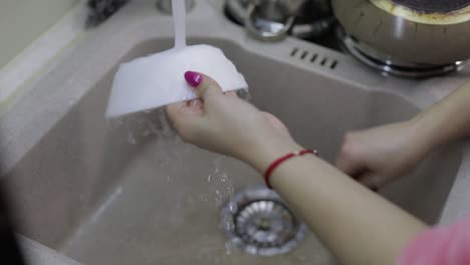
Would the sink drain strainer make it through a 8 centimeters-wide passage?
No.
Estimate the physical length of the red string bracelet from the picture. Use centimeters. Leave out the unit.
5.5
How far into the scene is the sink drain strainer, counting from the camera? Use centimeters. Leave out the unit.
110.6
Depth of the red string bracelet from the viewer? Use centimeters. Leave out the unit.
78.6
